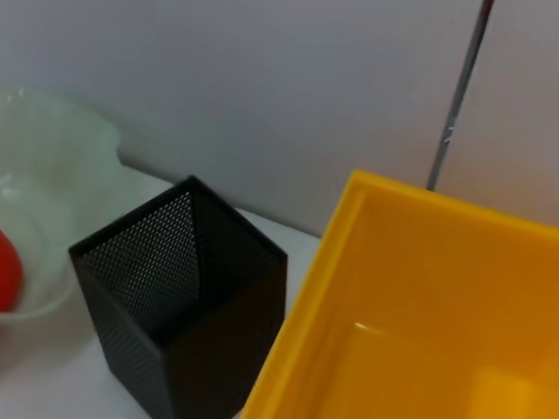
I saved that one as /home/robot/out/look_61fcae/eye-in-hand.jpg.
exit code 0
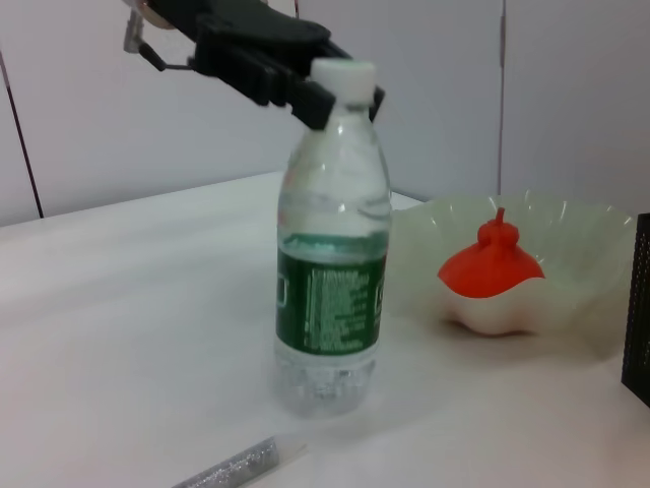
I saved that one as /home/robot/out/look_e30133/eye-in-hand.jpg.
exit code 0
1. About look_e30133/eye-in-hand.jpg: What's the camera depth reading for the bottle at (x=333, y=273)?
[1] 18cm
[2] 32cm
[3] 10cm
2
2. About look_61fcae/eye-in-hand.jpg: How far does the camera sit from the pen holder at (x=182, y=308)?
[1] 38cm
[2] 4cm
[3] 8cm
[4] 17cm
1
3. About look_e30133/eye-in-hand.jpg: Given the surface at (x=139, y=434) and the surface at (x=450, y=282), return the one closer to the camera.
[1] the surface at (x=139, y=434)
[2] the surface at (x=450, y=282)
1
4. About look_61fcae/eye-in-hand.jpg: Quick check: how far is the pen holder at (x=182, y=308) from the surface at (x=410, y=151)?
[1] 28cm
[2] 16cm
2
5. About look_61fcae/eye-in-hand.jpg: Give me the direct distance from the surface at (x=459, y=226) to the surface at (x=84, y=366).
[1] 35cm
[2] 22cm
2
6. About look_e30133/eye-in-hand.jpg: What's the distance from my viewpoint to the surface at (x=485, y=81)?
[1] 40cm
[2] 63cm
2
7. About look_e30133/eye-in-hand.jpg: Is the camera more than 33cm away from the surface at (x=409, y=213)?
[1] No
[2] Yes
2
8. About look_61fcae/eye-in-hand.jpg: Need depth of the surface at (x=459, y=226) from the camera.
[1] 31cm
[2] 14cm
1
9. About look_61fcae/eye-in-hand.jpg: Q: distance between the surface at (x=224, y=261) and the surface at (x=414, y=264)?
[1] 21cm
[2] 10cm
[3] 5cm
2
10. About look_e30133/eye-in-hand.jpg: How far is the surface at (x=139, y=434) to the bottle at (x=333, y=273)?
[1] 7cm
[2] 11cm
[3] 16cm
3
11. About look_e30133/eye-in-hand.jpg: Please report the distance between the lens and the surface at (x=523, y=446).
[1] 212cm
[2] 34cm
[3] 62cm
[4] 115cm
2
